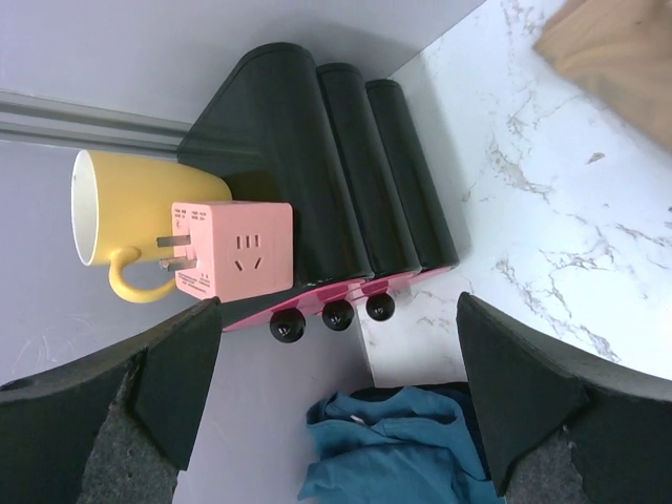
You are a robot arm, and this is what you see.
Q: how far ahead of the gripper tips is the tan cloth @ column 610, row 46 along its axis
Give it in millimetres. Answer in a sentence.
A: The remaining forward travel before the fingers are even with the tan cloth @ column 610, row 46 is 224 mm.
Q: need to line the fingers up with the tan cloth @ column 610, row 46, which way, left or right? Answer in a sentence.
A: In the photo, the tan cloth @ column 610, row 46 is found to the right of the gripper.
